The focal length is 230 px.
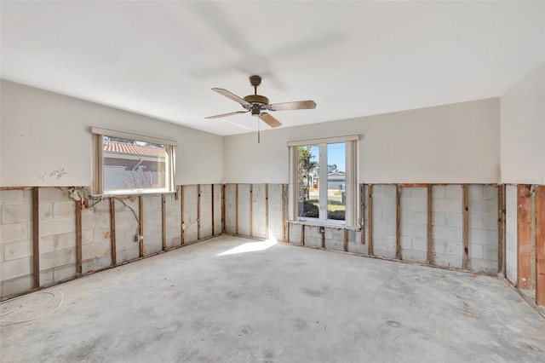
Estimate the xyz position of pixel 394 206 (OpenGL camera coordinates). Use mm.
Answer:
(2181, -448, -4121)

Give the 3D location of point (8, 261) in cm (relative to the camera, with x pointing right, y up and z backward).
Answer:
(-317, -96, -278)

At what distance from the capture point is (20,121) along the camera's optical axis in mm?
2838

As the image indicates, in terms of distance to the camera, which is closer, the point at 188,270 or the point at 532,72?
the point at 532,72

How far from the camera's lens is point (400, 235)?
13.4 feet

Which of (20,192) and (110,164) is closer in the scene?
(20,192)

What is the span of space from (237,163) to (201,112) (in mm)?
2036

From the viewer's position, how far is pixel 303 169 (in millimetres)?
5125

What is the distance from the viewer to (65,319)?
235cm

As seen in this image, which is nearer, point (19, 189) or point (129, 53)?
point (129, 53)

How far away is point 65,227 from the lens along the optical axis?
327cm

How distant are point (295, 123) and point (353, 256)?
9.39ft

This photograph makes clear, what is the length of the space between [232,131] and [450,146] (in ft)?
14.2

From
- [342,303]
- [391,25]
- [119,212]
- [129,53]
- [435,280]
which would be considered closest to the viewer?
[391,25]

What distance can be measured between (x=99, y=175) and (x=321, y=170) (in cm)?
395

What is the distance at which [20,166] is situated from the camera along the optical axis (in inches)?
112

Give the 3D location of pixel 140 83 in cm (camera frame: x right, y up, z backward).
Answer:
(-164, 121, -286)

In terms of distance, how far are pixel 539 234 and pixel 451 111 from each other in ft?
6.62

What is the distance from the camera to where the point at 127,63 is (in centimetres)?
236

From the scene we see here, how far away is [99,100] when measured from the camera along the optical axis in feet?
11.3

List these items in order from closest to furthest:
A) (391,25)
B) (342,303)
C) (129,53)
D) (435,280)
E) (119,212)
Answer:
1. (391,25)
2. (129,53)
3. (342,303)
4. (435,280)
5. (119,212)

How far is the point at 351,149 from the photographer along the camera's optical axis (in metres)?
4.49

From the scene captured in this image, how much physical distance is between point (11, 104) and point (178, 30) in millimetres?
2562
